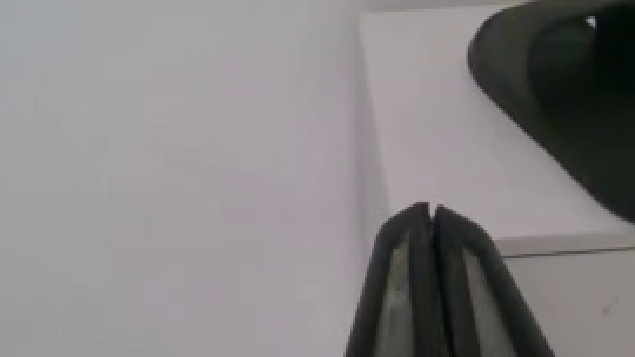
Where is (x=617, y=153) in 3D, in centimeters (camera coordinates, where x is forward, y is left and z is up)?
(31.9, -12.6, 1.0)

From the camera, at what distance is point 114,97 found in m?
0.549

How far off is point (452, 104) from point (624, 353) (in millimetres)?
145

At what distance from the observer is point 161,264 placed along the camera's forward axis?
0.617 meters

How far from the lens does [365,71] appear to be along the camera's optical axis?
0.437m

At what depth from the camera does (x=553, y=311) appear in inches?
12.02

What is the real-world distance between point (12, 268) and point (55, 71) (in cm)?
17.5

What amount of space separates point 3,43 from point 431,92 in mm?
299

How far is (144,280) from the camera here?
62.4cm

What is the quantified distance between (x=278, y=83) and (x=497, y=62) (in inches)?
8.10

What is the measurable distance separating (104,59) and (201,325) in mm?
236

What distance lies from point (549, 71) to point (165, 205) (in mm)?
322

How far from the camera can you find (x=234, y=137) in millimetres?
566

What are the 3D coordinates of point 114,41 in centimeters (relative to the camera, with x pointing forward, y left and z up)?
(53.0, 13.5, 9.0)

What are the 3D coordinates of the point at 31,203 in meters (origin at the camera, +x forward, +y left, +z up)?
(0.586, 0.214, -0.020)

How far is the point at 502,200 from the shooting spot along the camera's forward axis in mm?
306

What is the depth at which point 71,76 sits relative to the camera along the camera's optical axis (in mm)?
540

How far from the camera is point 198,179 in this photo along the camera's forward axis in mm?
582
